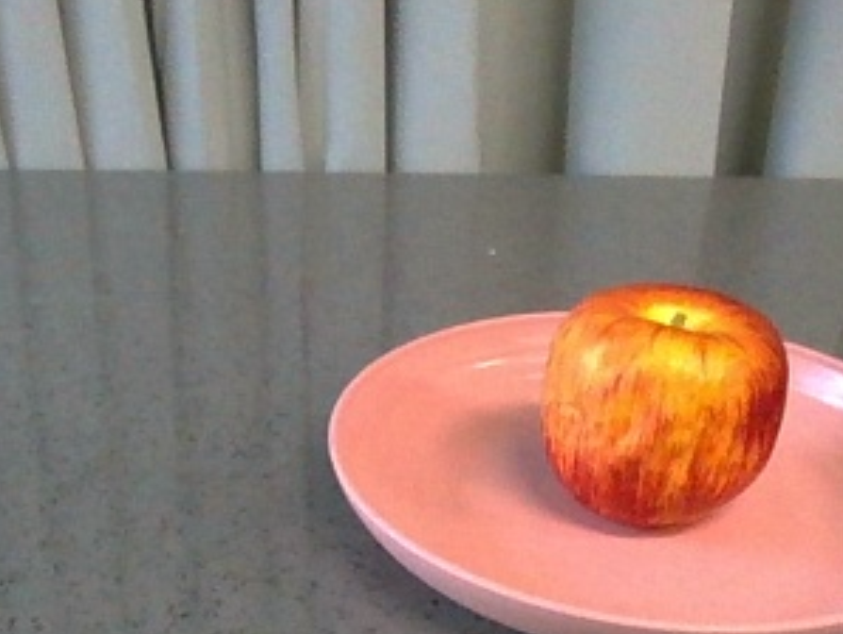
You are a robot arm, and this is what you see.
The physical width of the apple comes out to 6.5cm.
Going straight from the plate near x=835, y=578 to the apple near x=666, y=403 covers 7.2cm.
